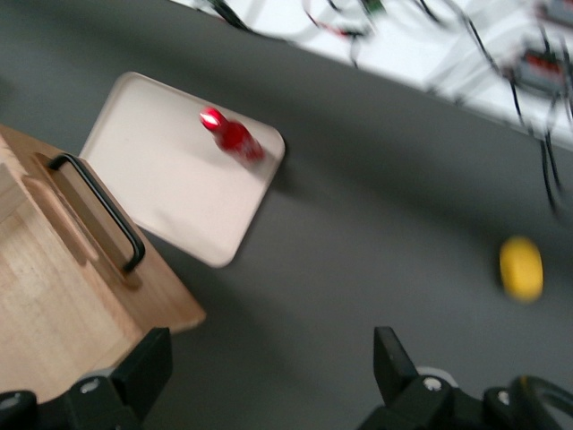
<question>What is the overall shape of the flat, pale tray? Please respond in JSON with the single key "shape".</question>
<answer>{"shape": "rectangle with rounded corners"}</answer>
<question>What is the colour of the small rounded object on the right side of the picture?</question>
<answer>The small rounded object is yellow.</answer>
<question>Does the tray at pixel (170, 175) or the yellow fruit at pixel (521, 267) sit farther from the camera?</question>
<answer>the tray</answer>
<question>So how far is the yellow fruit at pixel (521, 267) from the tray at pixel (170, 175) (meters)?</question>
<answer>0.610 m</answer>
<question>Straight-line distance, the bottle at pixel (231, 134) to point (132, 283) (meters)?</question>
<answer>0.259 m</answer>
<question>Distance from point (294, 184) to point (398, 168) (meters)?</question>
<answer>0.183 m</answer>
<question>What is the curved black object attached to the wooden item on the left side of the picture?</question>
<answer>A handle</answer>
